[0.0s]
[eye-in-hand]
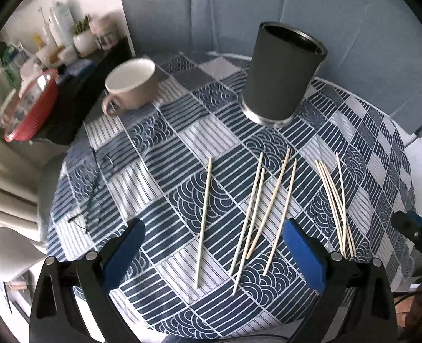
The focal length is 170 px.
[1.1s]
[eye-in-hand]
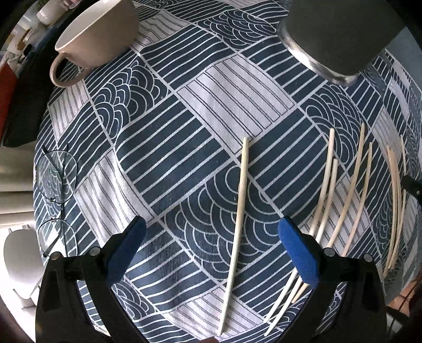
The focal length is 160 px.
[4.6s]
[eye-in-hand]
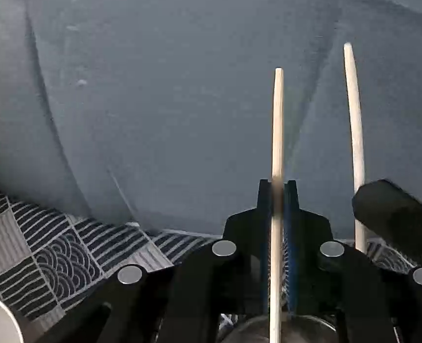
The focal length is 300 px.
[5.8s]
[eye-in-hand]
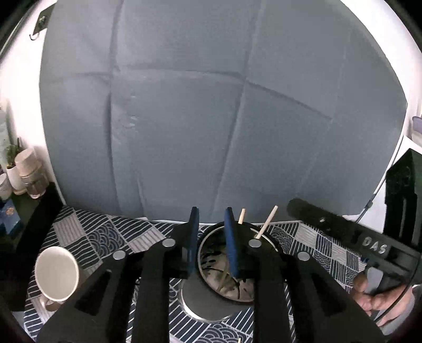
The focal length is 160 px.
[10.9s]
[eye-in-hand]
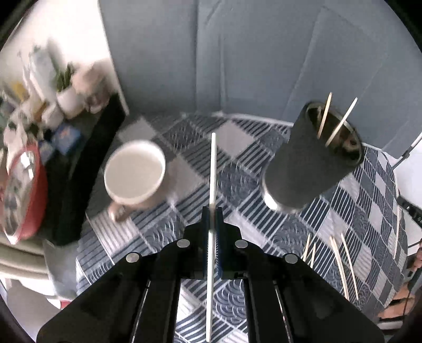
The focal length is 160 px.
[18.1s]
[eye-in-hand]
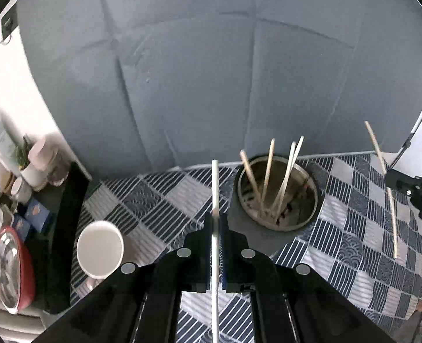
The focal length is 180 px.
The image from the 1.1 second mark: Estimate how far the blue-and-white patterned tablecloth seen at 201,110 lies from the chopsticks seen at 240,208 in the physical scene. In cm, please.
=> 8.0 cm
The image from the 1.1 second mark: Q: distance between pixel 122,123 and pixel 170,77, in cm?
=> 6.0 cm
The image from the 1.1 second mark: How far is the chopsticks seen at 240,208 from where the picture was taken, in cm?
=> 11.3 cm
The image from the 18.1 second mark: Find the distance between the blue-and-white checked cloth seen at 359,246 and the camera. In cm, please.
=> 27.5 cm
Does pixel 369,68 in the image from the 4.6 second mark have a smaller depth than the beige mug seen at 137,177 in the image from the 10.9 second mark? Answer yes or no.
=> yes
